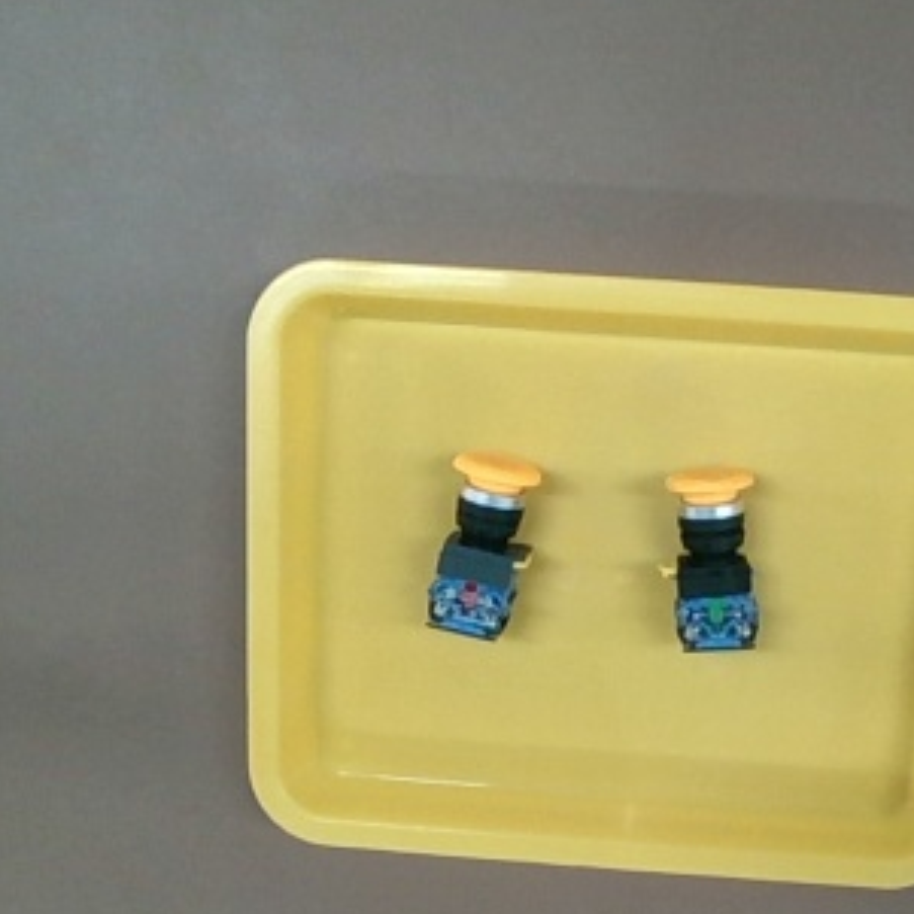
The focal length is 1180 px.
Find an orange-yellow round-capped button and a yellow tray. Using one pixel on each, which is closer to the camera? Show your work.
Orange-yellow round-capped button: pixel (496, 472), depth ≈ 51.0 cm
Yellow tray: pixel (815, 757), depth ≈ 56.2 cm
Depths: 51.0 < 56.2
Closer: orange-yellow round-capped button
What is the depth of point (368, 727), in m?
0.568
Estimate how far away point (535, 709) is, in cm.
56.3
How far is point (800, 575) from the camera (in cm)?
54.4
